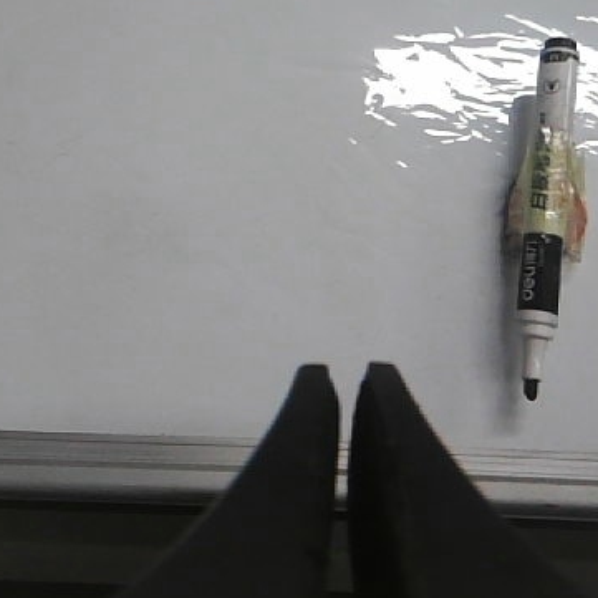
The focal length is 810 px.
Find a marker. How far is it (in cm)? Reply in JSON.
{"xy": [549, 158], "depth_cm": 30.2}
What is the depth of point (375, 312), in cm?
30.4
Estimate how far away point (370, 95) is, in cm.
33.4
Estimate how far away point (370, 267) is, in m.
0.309
